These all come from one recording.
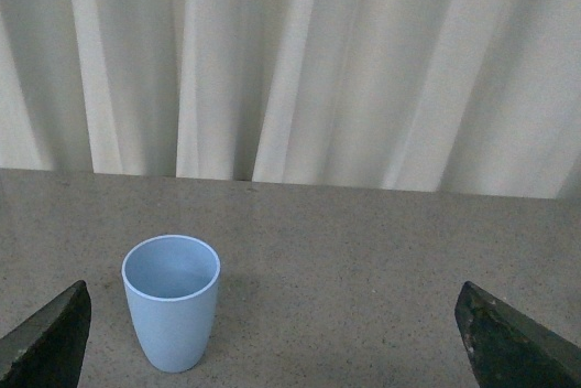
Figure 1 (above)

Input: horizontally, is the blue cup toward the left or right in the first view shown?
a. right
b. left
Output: b.
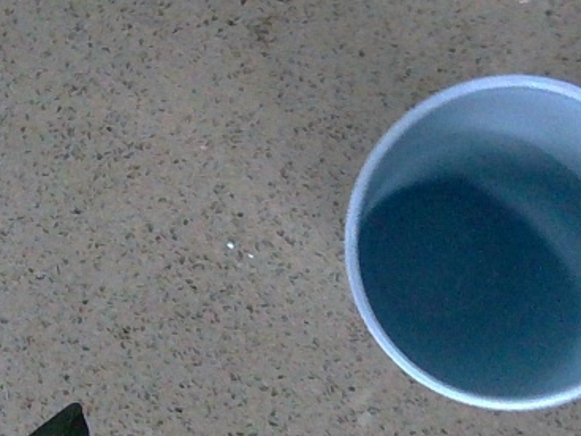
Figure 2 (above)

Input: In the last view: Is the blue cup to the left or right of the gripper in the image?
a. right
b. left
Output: a.
